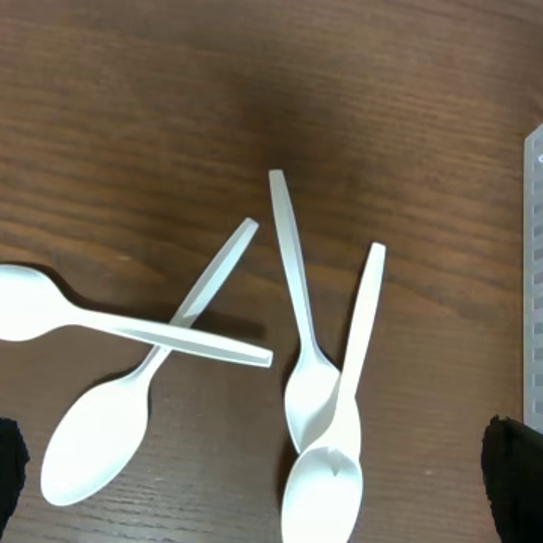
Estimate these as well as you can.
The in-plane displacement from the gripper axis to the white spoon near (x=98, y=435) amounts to 2.8 inches left and 3.9 inches down.
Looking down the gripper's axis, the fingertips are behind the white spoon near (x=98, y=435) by 4.1 inches.
